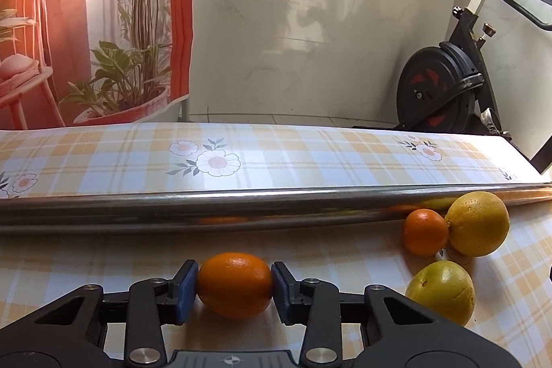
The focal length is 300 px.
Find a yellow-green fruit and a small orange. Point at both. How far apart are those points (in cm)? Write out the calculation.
Yellow-green fruit: pixel (442, 286), depth ≈ 13.0 cm
Small orange: pixel (234, 282), depth ≈ 13.1 cm
Difference in the image plane ≈ 11.4 cm
Depth difference = 13.1 − 13.0 = 0.1 cm
Total distance = √(difference in the image plane² + depth difference²) = √(11.4² + 0.1²) = 11.4 cm
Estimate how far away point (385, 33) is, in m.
1.116
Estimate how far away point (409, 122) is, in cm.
112.3
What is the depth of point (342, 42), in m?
1.154
